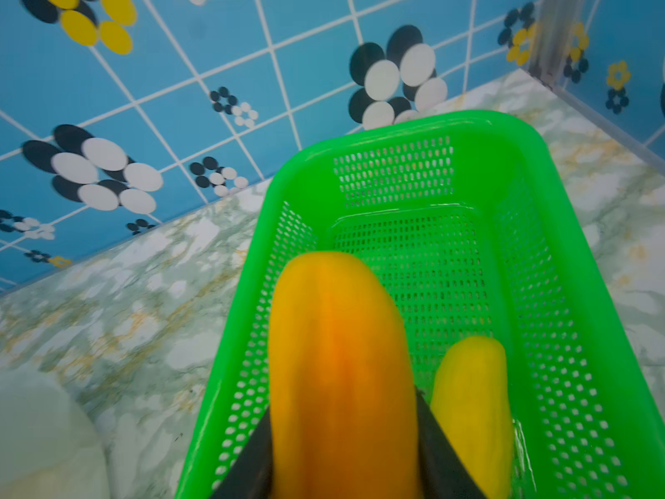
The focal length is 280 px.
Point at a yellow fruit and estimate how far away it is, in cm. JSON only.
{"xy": [343, 402], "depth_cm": 6.6}
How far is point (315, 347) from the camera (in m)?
0.073
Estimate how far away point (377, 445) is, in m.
0.063
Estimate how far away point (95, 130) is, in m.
0.406
